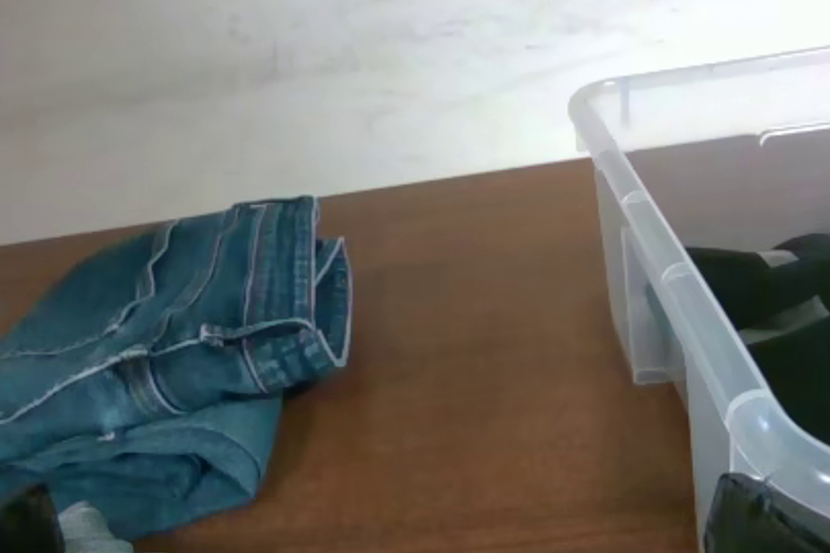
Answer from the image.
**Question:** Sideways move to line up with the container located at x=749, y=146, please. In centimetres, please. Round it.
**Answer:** 19 cm right, more or less.

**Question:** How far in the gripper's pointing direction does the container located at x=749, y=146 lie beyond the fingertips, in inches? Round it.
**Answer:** 11 in in the pointing direction.

